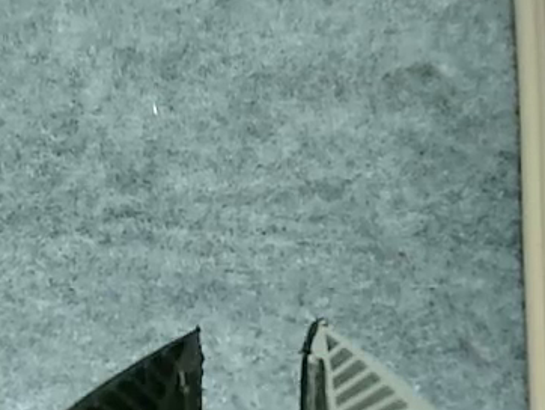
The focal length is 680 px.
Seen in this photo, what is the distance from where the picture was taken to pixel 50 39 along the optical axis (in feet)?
0.521

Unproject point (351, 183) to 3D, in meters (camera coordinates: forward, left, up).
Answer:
(0.159, -0.018, 0.005)

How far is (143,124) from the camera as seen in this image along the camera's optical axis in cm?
15.8

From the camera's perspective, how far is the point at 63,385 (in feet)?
0.494

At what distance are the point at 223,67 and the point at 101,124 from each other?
31 millimetres

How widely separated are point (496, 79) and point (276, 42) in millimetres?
51

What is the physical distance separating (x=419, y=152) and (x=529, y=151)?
0.076 feet

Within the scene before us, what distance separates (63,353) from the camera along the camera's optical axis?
0.496ft

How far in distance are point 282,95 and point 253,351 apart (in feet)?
0.195

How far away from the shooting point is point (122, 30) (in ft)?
0.525

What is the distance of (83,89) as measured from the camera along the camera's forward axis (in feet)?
0.519

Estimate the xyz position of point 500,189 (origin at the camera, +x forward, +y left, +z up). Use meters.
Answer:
(0.160, -0.052, 0.003)

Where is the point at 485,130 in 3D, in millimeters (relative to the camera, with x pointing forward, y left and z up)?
(161, -48, 17)

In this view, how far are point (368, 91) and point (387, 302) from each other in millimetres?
49

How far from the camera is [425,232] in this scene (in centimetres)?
15.8

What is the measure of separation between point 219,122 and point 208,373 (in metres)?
0.058

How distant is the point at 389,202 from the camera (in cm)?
15.9

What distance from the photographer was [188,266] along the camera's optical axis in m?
0.155
